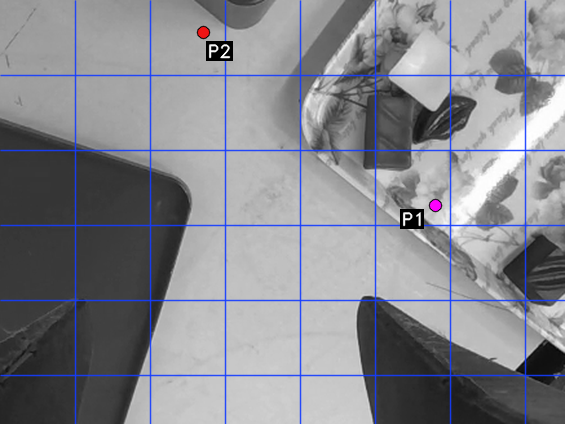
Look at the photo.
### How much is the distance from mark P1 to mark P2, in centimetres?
14.3 centimetres.

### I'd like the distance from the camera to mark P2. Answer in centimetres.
26.8 centimetres.

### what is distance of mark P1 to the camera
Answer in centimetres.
28.9 centimetres.

